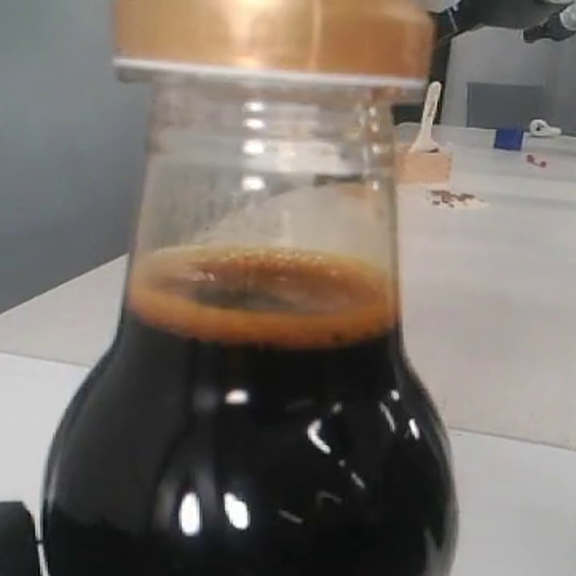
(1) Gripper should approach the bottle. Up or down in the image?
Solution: up
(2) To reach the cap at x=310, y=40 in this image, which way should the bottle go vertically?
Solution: up
